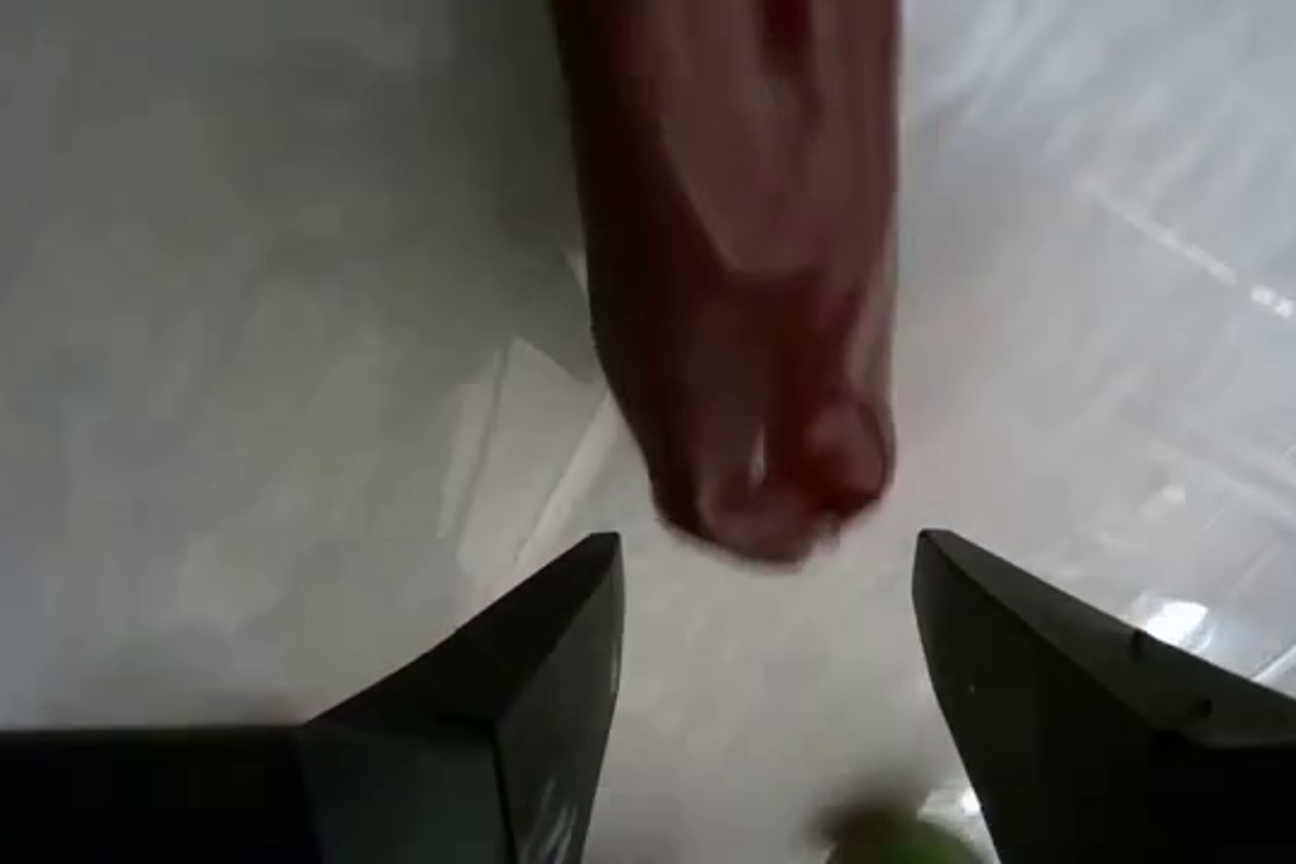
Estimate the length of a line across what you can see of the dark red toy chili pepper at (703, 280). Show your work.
True size ≈ 3.8 cm
Endpoints: (591, 280), (889, 280)
Apparent size = 889 - 591 = 298 px
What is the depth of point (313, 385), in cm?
12.1
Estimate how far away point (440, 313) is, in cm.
11.7
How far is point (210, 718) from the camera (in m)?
0.162
